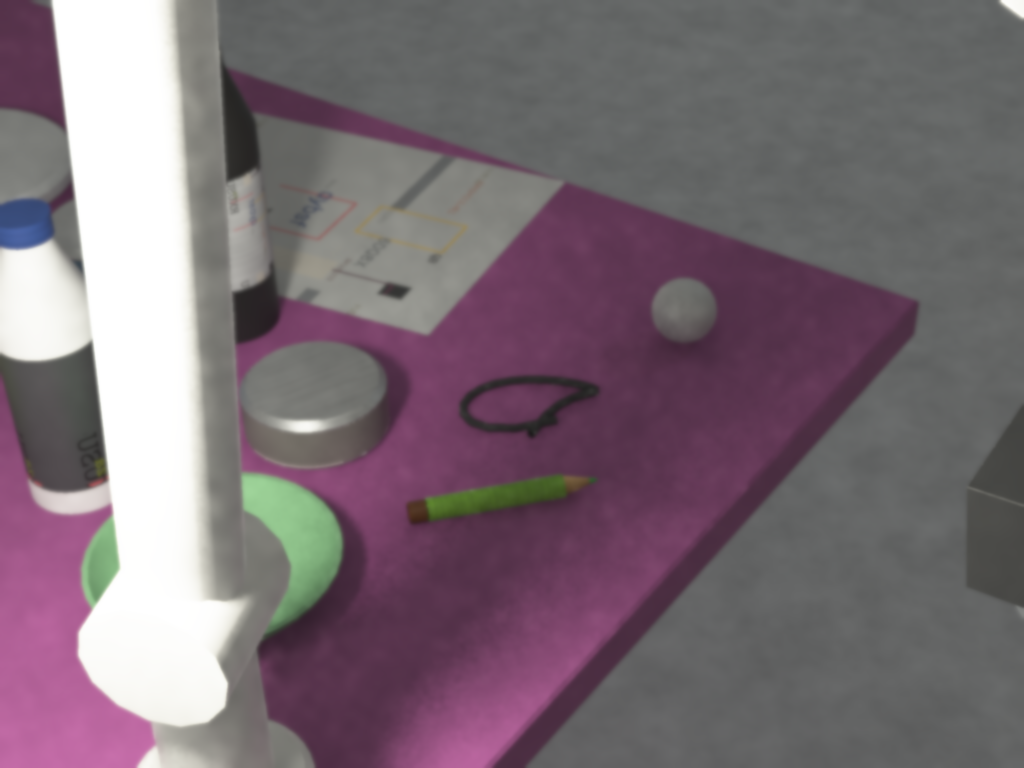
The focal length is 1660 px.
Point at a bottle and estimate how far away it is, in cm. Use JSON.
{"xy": [50, 363], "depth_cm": 85.9}
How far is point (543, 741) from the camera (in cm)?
81.2
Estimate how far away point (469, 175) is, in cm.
121.0
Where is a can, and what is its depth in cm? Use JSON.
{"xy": [314, 405], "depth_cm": 93.6}
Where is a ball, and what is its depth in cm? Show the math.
Pixel: (684, 310)
Edge pixels: (684, 278), (684, 342)
Span in pixels = 342 − 278 = 64 px
Real span ≈ 3.9 cm
Distance from the camera = focal length × real span / span in pixels = 1660 × 3.9 / 64 = 101.2 cm
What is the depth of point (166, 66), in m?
0.491
